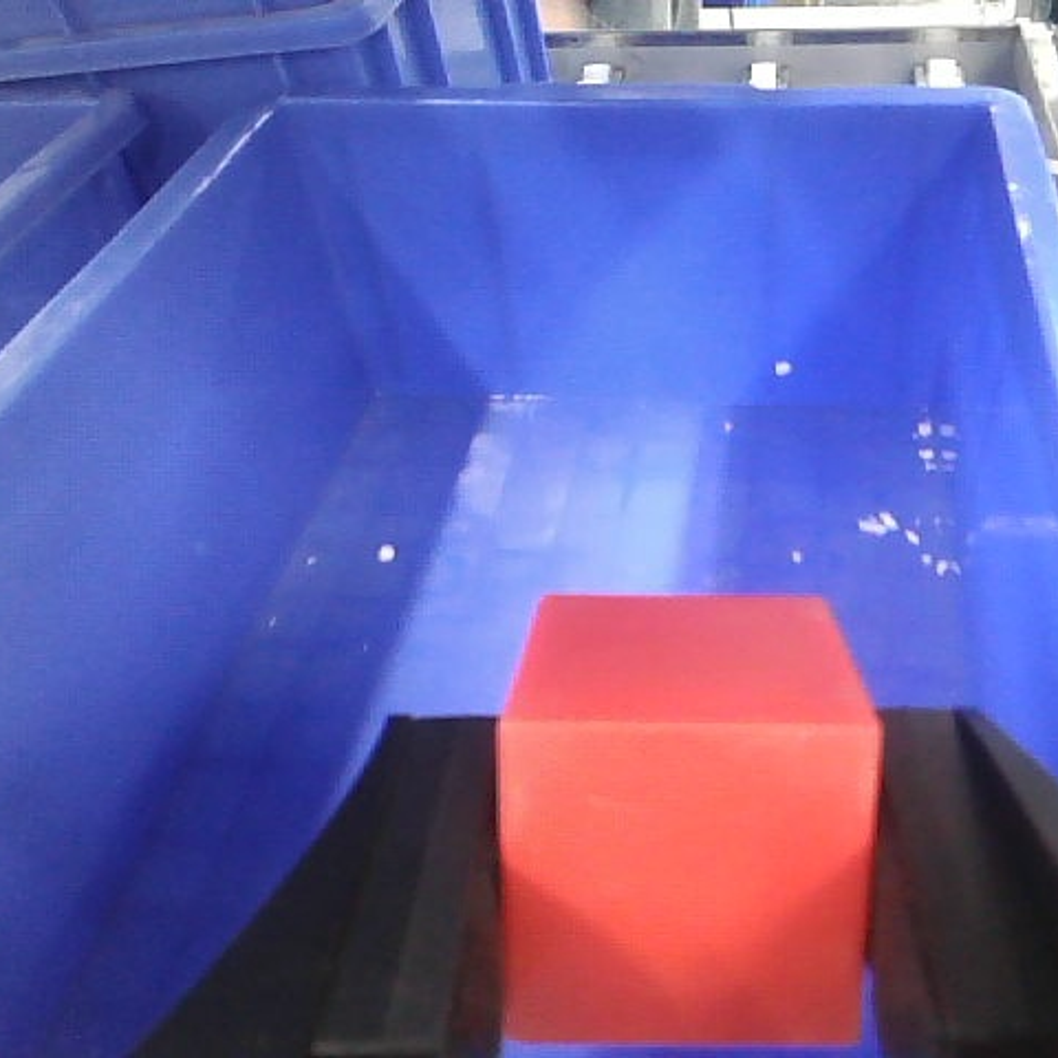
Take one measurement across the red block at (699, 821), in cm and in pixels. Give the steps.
True span ≈ 3.6 cm
Endpoints: (499, 821), (876, 821)
Apparent span = 876 − 499 = 377 px
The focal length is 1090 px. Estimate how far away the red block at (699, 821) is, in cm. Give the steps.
Distance = focal length × true span / apparent span = 1090 × 3.6 / 377 = 10.4 cm
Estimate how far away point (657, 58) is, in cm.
97.7
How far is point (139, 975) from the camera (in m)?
0.376
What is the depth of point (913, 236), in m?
0.523
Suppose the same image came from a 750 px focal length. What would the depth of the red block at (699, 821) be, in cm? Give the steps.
Distance = focal length × true span / apparent span = 750 × 3.6 / 377 = 7.2 cm
